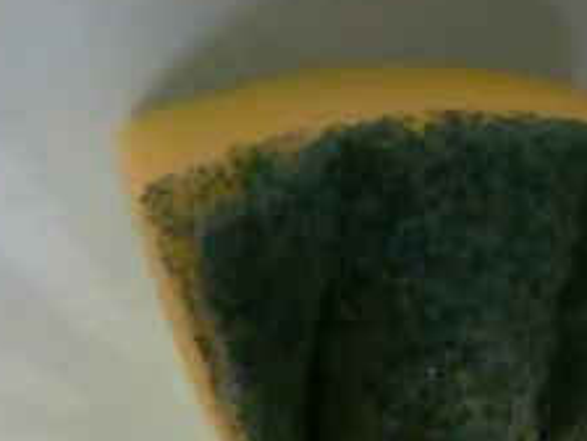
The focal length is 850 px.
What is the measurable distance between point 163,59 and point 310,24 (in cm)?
1.6

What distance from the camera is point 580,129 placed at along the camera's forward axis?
7.0 centimetres

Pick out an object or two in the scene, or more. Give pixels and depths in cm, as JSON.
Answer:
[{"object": "sponge", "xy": [423, 316], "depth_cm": 6.8}]

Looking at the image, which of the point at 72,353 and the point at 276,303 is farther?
the point at 72,353

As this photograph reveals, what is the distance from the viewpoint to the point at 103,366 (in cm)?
9.9

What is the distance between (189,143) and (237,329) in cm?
2.6

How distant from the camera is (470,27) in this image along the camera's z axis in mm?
98

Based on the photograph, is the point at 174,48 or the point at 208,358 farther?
the point at 174,48

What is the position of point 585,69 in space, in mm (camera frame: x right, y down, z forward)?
(36, -18, 102)

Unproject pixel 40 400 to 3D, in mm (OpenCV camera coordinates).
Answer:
(-28, 21, 99)

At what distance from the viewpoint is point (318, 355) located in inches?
2.75

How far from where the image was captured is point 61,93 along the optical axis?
92 mm

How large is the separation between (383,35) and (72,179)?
3.8cm

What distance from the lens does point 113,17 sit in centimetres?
9.2

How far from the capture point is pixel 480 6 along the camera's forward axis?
0.321 ft

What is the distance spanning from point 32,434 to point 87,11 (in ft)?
0.155

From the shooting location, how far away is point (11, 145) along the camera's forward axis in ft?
0.302

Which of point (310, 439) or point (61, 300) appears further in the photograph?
point (61, 300)
